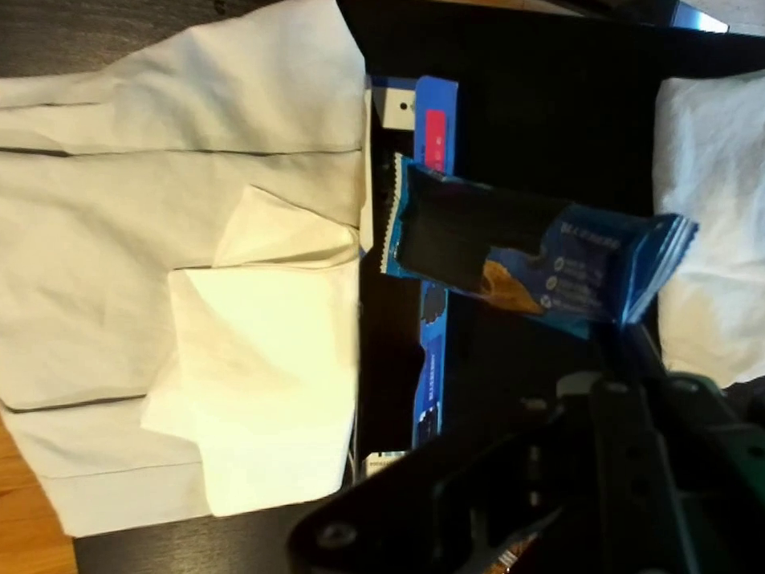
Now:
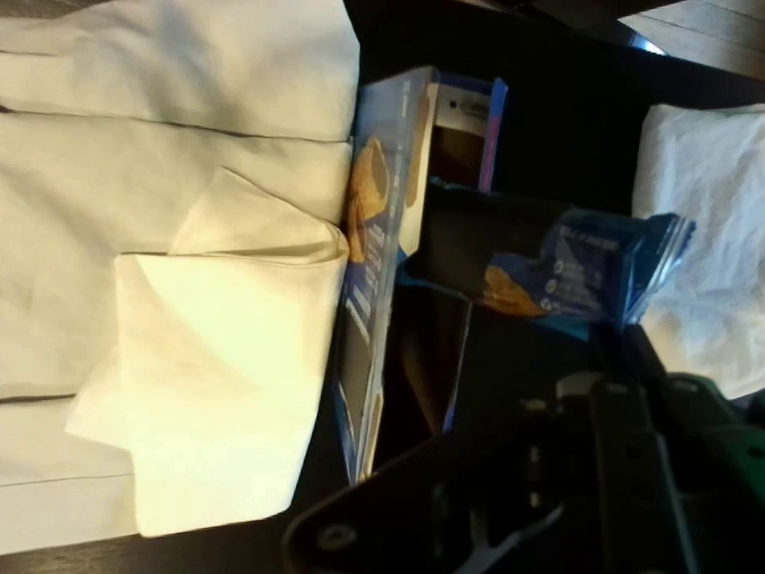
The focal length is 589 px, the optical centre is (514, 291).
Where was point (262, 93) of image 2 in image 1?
[279, 114]
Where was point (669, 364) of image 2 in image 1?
[705, 339]
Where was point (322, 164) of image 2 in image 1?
[339, 173]
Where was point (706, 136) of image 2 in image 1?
[725, 104]
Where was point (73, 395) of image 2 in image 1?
[144, 395]
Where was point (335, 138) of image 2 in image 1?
[349, 148]
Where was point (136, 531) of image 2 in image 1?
[209, 512]
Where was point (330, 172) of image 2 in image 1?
[347, 179]
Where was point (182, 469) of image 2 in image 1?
[242, 456]
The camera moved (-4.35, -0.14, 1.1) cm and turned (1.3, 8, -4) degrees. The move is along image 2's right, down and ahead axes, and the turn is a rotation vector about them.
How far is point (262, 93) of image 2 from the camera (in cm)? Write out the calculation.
Match in image 1: (279, 114)
Lens distortion: small
Without the rotation = (279, 114) rotated by (-1.3, -8, 4) degrees = (193, 97)
Shift in x = 193 − 262 = -69 px
Pixels from centre = 193 − 514 = -321 px
Depth = (focal length × move right − pixels from centre × move ahead) / shift = (589 × (-4.35) − (-321) × 1.1) / (-69) = (-2562.15 − (-353.1)) / (-69) = -2209.05 / (-69) = 32.0 cm
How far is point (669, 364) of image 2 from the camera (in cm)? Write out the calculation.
Match in image 1: (705, 339)
Lens distortion: small
Without the rotation = (705, 339) rotated by (-1.3, -8, 4) degrees = (614, 361)
Shift in x = 614 − 669 = -55 px
Pixels from centre = 614 − 514 = 100 px
Depth = (focal length × move right − pixels from centre × move ahead) / shift = (589 × (-4.35) − 100 × 1.1) / (-55) = (-2562.15 − 110) / (-55) = -2672.15 / (-55) = 48.6 cm
